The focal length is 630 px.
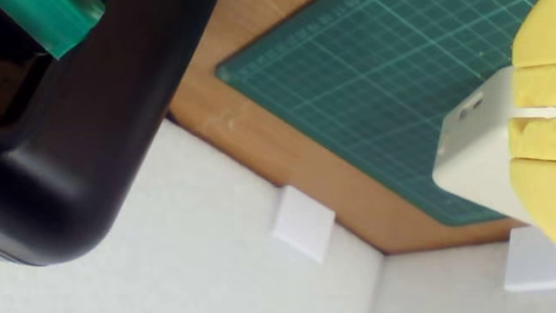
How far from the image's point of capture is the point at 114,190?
0.269 meters

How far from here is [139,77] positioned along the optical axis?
0.922 ft

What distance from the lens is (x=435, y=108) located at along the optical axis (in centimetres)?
56.4

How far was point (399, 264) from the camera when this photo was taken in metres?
0.824

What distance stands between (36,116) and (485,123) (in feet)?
1.162

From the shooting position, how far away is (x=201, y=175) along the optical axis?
0.724 meters

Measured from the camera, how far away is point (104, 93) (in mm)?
263

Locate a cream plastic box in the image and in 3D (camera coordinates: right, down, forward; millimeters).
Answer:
(473, 152), at (141, -4, 500)

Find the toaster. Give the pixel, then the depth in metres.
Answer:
(113, 85), 0.267 metres

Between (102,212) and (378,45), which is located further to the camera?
(378,45)

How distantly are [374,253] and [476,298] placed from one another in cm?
15.7

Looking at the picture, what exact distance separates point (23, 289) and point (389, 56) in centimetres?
39.1

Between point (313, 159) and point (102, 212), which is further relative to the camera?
point (313, 159)

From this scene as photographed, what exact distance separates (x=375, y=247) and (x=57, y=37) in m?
0.676

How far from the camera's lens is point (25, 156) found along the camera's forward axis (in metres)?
0.232

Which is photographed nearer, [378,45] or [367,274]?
[378,45]

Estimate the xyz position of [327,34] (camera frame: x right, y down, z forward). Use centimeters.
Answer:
(4.0, -9.9, 52.1)

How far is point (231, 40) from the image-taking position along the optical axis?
563 mm

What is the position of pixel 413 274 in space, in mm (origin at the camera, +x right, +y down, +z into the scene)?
(157, 138, 798)
